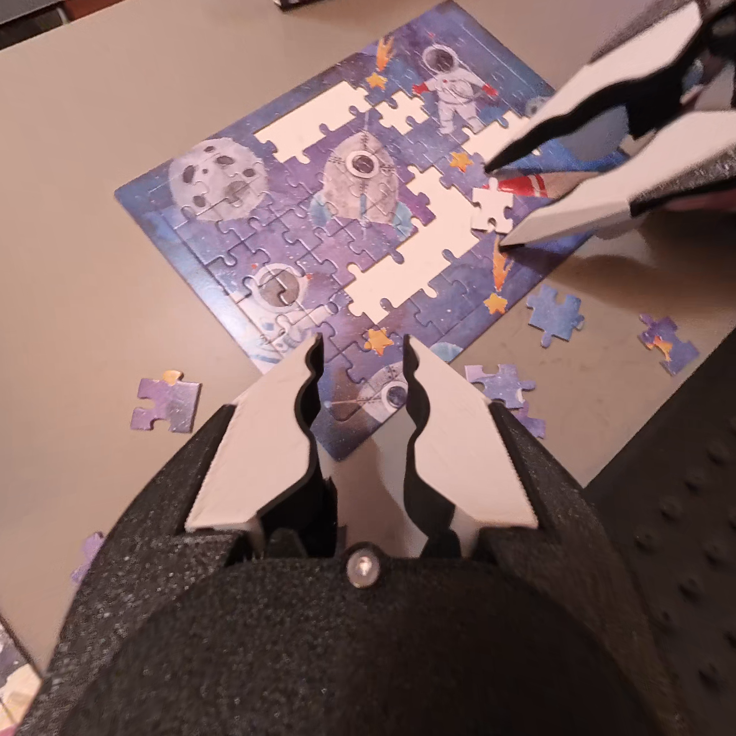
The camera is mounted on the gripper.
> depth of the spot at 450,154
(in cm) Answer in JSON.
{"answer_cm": 21.8}
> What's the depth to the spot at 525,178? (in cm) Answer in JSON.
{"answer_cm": 21.7}
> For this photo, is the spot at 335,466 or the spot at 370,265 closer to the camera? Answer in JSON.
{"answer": "spot at 335,466"}
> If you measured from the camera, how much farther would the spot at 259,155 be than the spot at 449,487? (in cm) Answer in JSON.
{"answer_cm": 13.7}
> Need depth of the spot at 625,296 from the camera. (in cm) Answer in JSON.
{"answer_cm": 20.4}
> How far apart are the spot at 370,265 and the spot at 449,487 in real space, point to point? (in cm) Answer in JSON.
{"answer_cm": 15.6}
